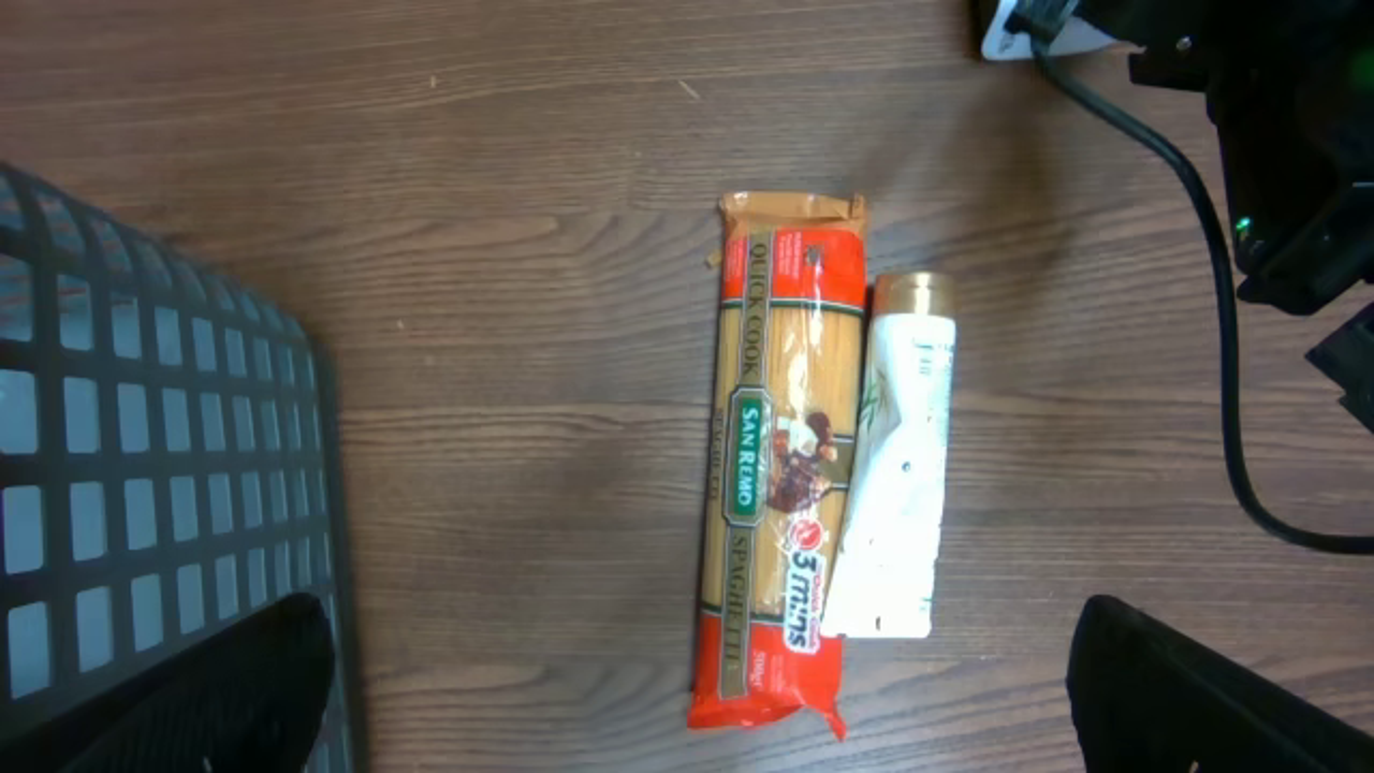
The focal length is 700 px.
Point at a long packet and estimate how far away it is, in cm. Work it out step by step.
Pixel: (795, 278)
Endpoints: (767, 722), (800, 195)
Size in pixels = √((800 − 767)² + (722 − 195)²) = 528 px
Physical size ≈ 30.9 cm
Distance from the camera = focal length × physical size ÷ size in pixels = 700 × 30.9 ÷ 528 = 41.0 cm
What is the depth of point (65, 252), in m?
0.237
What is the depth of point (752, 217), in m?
0.427
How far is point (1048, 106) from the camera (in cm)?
44.3
